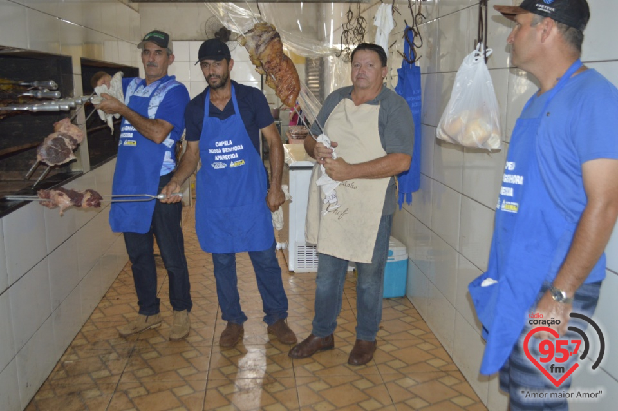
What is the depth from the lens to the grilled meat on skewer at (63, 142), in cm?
277.3
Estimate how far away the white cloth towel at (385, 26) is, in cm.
376.2
